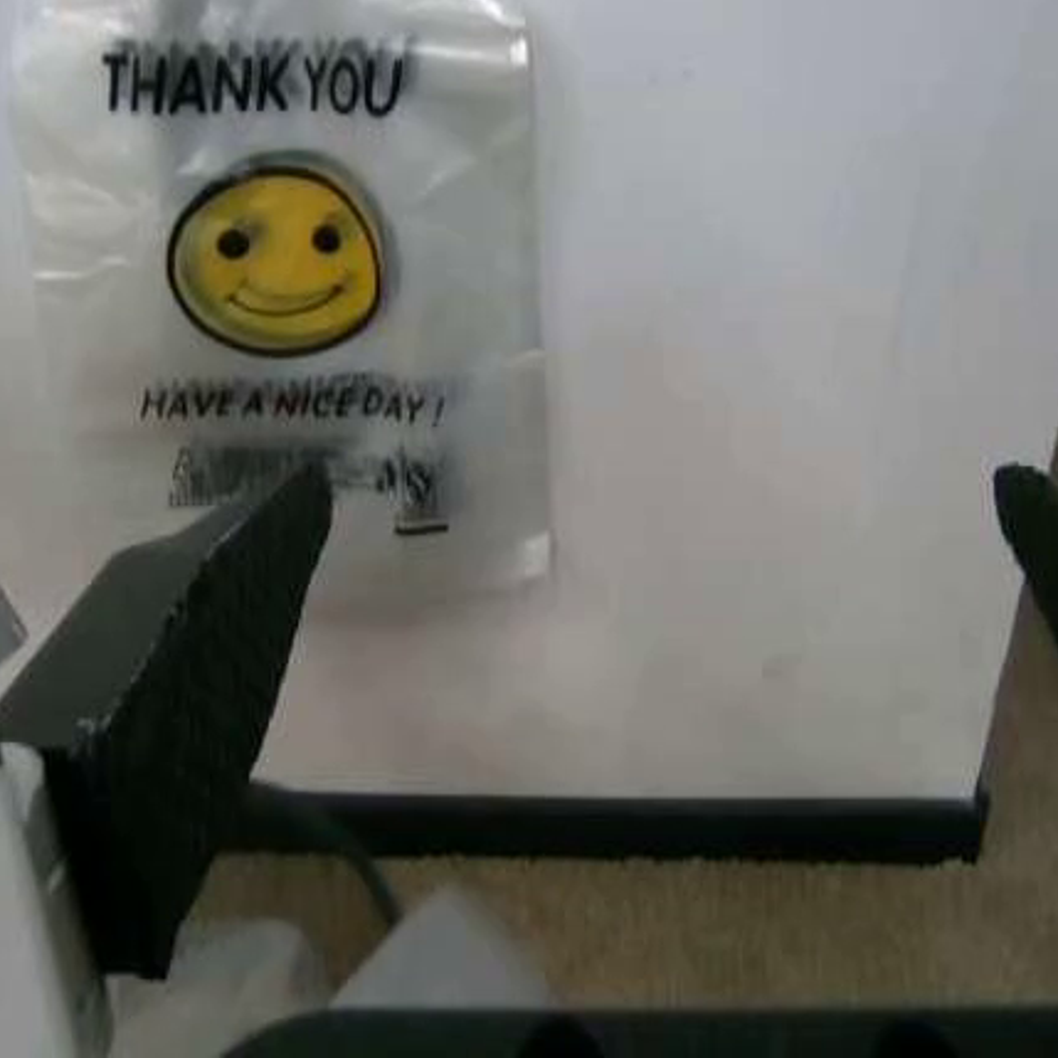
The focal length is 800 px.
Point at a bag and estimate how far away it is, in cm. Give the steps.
Position in the image: (274, 127)
Edges: (31, 249), (531, 228)
Size in pixels = sqrt((531 - 31)^2 + (249 - 228)^2) = 500 px
True size ≈ 30.5 cm
Distance from the camera = focal length * true size / size in pixels = 800 * 30.5 / 500 = 48.8 cm
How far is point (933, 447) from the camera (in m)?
0.53
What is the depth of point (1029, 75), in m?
0.45
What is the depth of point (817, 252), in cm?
49.1
